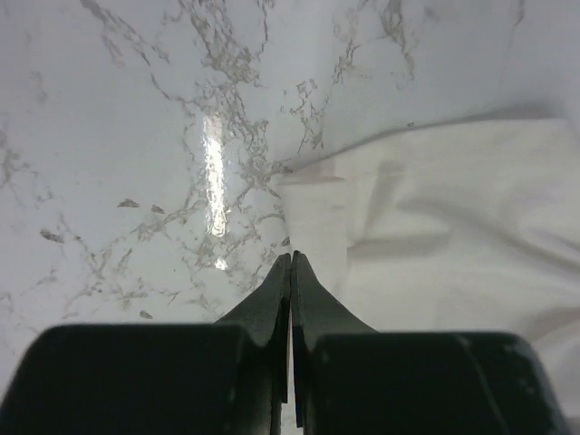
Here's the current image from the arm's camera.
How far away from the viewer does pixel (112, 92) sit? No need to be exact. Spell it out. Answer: Twenty-two centimetres.
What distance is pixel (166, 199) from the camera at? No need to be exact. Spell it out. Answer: Twenty-four centimetres.
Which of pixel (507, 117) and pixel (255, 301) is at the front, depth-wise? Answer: Pixel (255, 301).
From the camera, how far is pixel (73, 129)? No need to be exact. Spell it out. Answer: Twenty-two centimetres.
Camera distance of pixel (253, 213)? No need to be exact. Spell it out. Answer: Twenty-five centimetres.
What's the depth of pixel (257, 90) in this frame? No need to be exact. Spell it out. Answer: Twenty-two centimetres.
